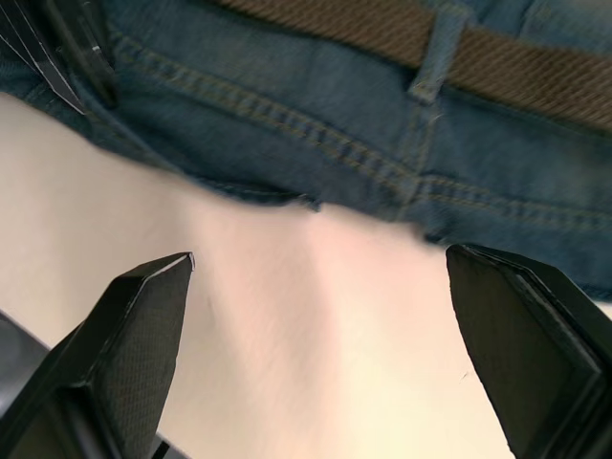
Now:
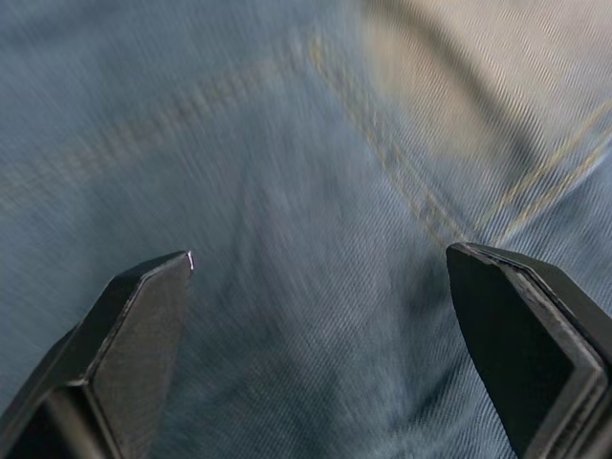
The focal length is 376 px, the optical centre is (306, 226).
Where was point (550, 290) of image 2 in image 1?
on the gripper
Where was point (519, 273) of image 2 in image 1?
on the gripper
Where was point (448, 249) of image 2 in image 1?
on the gripper
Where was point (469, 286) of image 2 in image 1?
on the gripper
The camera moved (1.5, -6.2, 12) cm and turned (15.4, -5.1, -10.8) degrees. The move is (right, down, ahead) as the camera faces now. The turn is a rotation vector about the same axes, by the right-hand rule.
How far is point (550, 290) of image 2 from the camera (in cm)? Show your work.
Match in image 1: it moves with the camera, so can't triangulate
Depth: about 6.7 cm
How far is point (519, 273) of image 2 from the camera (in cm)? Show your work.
Match in image 1: it moves with the camera, so can't triangulate
Depth: about 7.2 cm
